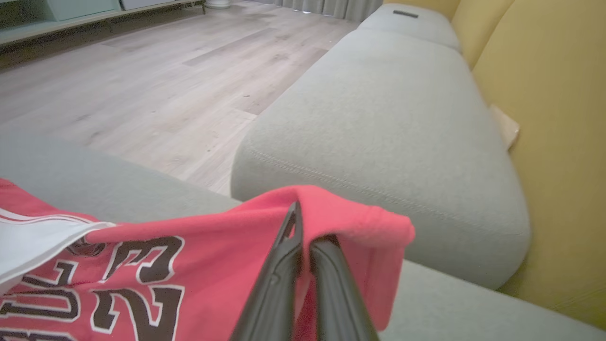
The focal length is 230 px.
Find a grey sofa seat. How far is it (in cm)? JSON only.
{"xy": [377, 131], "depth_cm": 44.8}
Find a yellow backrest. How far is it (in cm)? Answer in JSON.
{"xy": [539, 70], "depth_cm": 54.4}
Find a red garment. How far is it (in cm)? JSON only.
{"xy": [152, 281], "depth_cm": 14.5}
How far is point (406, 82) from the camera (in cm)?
62.5
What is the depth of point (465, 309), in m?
0.235
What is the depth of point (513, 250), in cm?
37.0
